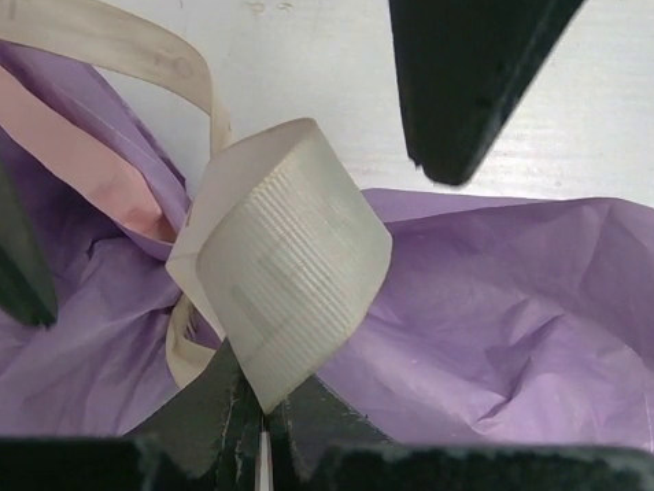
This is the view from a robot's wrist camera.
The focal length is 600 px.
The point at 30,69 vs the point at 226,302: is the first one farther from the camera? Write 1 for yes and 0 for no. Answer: 1
